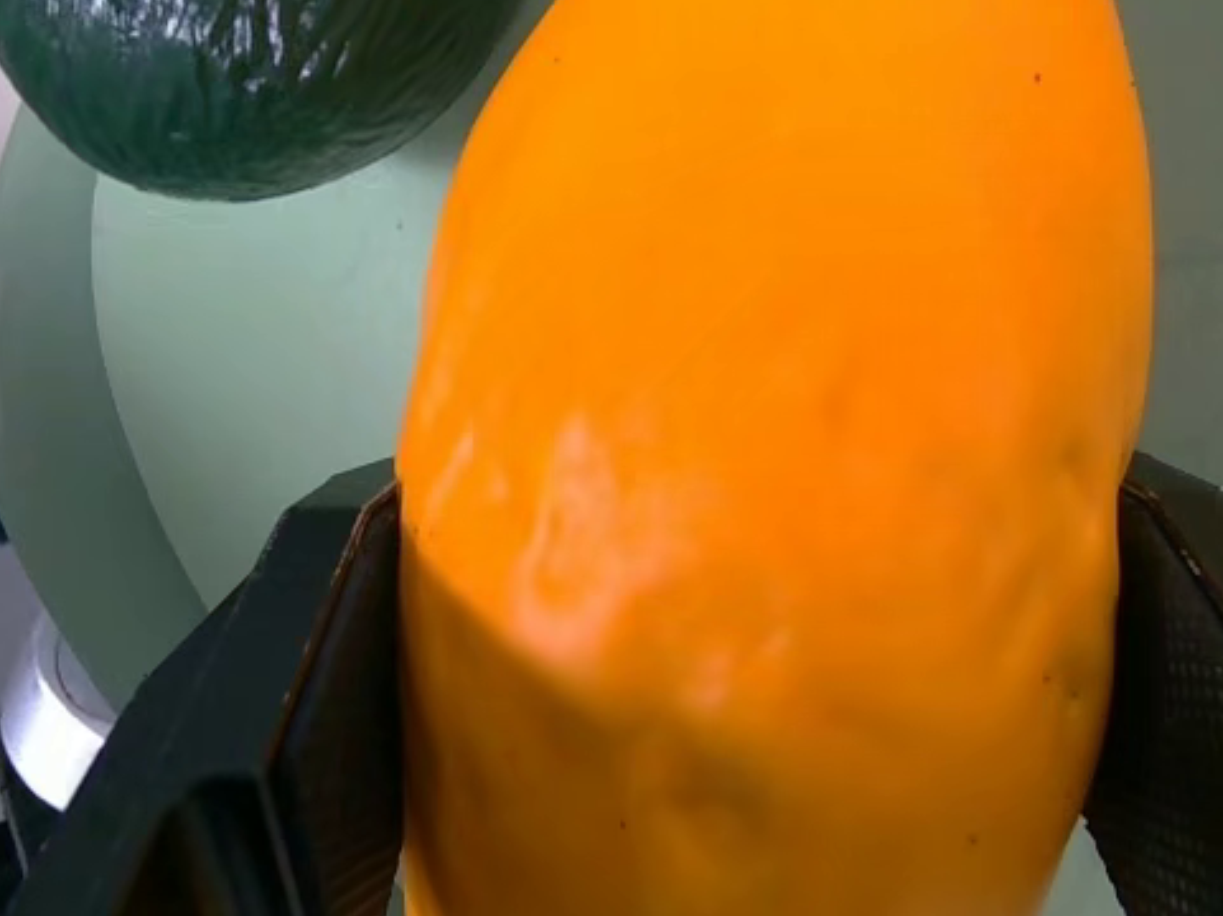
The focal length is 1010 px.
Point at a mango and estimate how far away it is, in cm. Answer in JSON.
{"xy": [789, 395], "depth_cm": 6.1}
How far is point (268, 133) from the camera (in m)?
0.098
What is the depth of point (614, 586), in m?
0.063
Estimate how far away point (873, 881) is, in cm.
6.3
